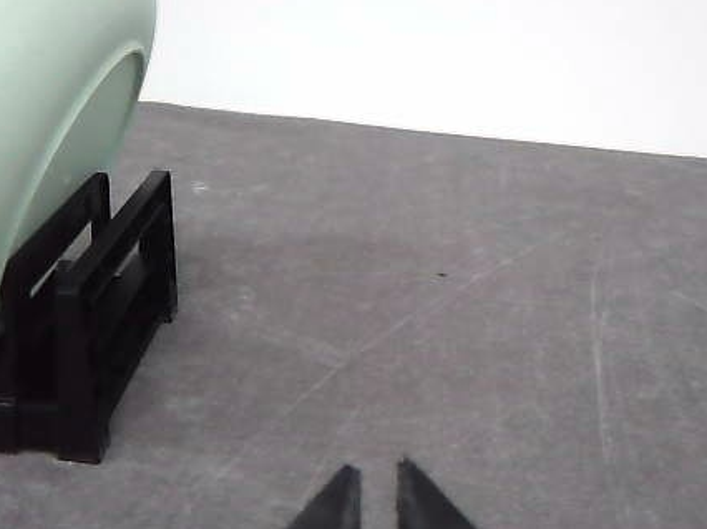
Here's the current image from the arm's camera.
far object pixel column 516, row 451 vs pixel column 75, row 315: Pixel column 516, row 451
3D distance between pixel column 107, row 87 and pixel column 516, row 451: 0.220 m
distance from camera to pixel column 354, row 490: 0.113 m
